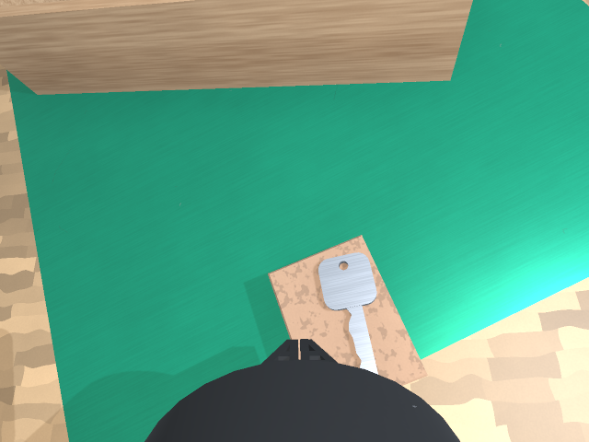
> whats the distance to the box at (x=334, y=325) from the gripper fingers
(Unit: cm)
About 2.3 centimeters.
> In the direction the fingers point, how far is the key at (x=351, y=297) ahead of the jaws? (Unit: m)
Approx. 0.019 meters.
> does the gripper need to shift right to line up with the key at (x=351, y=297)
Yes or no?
Yes
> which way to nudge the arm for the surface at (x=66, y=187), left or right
Left.
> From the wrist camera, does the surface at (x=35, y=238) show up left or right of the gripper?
Left, judging by the image.
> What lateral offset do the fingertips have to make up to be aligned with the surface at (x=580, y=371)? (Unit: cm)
About 11.6 centimeters right, I think.
